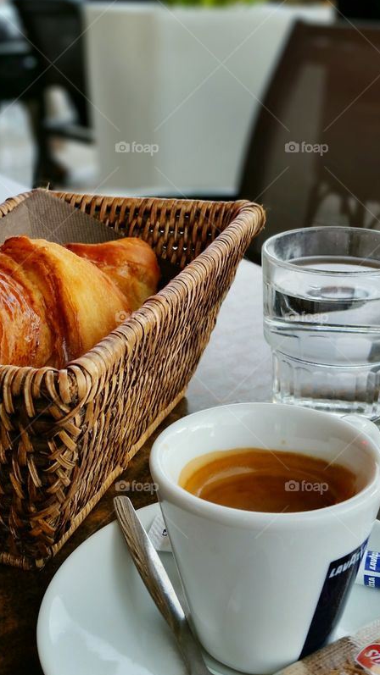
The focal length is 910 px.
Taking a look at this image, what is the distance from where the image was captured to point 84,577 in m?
0.45

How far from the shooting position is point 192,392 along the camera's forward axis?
684 mm

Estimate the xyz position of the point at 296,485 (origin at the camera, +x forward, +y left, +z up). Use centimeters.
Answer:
(43, -5, -7)

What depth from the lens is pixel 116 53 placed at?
101 inches

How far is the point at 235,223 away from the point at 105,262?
95mm

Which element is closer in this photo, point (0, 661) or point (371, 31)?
point (0, 661)

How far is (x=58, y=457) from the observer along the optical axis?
43 centimetres

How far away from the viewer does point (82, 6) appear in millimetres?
3327

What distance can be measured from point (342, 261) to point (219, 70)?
6.03ft

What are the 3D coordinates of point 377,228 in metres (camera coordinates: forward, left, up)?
(1.21, -0.25, 0.15)

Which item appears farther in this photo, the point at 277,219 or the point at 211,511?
the point at 277,219

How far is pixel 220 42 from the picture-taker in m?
2.36

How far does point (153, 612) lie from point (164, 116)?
84.1 inches

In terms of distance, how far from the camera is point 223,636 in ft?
1.33

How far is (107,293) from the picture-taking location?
579mm

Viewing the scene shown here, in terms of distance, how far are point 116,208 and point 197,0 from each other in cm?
188

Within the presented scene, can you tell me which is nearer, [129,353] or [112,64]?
[129,353]

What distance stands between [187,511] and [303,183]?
96 centimetres

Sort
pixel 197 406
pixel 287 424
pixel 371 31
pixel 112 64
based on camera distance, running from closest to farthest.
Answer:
1. pixel 287 424
2. pixel 197 406
3. pixel 371 31
4. pixel 112 64

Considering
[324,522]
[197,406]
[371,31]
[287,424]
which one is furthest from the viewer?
[371,31]

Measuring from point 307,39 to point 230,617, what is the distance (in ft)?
3.55

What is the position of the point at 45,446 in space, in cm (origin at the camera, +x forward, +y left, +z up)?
(43, 7, -5)

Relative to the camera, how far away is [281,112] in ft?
4.34
